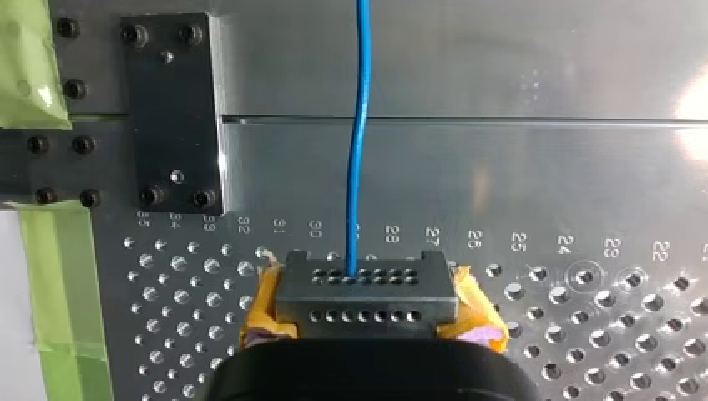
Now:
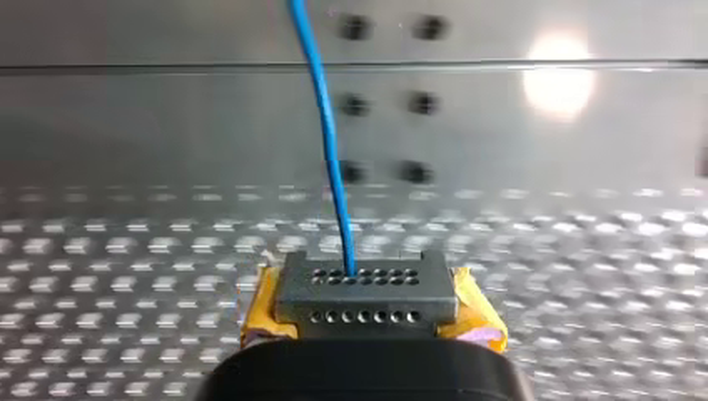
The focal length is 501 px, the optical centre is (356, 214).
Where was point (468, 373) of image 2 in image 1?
on the gripper
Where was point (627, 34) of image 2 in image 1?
out of view
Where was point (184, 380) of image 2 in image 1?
out of view
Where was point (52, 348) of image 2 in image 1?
out of view
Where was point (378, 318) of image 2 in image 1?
moved
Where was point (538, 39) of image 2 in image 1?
out of view
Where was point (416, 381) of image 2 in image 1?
on the gripper
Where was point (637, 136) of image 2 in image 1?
out of view
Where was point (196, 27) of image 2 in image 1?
out of view
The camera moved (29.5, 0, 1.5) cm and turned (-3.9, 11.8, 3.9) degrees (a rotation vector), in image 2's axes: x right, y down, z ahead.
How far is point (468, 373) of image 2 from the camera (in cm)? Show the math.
Same point in image 1: it moves with the camera, so can't triangulate
Depth ≈ 7.7 cm
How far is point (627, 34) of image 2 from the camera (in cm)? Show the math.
Same point in image 1: out of view, so can't triangulate
Depth ≈ 20.5 cm
